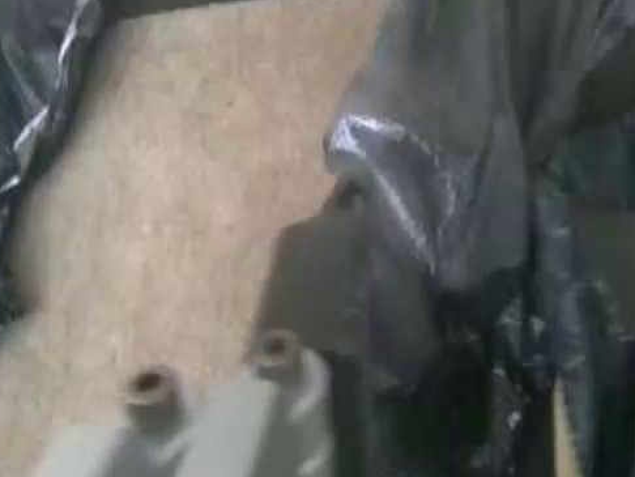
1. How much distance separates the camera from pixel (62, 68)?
Roughly 58.1 cm
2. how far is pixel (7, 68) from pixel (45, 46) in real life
Roughly 3.3 cm
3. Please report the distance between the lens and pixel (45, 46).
Roughly 57.4 cm
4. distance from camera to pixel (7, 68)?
Roughly 56.8 cm
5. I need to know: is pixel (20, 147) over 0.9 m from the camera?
Nope
